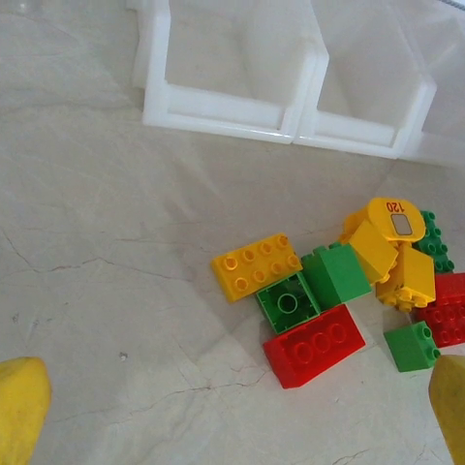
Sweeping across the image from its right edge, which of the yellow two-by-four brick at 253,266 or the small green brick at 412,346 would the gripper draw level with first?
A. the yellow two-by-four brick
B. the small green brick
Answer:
B
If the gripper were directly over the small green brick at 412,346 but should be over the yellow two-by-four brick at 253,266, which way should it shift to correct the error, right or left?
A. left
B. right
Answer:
A
